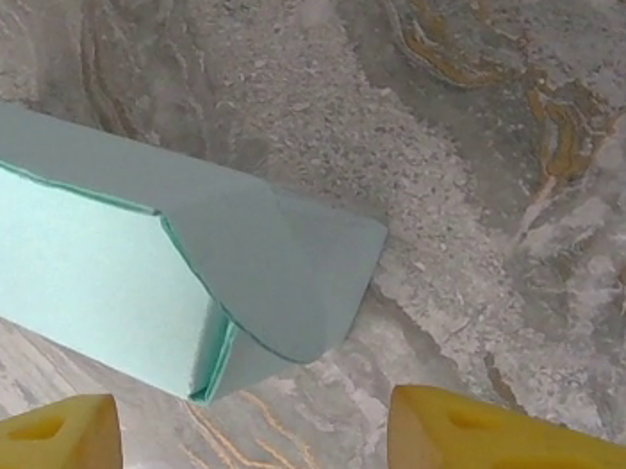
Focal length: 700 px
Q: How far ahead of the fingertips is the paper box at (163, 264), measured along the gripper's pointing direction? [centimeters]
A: roughly 4.5 cm
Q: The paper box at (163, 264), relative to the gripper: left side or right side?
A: left
